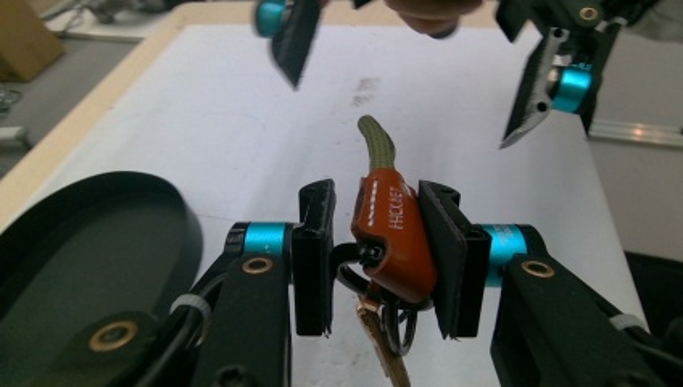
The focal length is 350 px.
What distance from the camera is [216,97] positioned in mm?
403

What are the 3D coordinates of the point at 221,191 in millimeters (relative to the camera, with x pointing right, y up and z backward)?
(-108, 2, -315)

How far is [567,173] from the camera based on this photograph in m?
0.292

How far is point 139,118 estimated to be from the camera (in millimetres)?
392

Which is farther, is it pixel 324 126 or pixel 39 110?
pixel 39 110

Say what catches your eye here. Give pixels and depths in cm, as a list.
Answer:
- orange key fob [392,234]: 8.7 cm

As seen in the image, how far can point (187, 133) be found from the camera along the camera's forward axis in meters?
0.369

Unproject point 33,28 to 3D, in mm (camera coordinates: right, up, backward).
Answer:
(-1540, 823, -1734)

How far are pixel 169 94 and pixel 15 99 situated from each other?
187.8cm

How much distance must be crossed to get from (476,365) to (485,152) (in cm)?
18.1

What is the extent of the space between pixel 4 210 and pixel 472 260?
1.445 feet

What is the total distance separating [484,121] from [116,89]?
1.512 feet

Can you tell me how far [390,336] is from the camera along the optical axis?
0.297ft

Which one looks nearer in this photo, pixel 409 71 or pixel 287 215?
pixel 287 215

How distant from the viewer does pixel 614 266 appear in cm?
24.1

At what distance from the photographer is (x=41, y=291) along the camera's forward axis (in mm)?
268

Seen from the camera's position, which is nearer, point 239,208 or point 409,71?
point 239,208

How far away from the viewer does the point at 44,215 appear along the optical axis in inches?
11.28
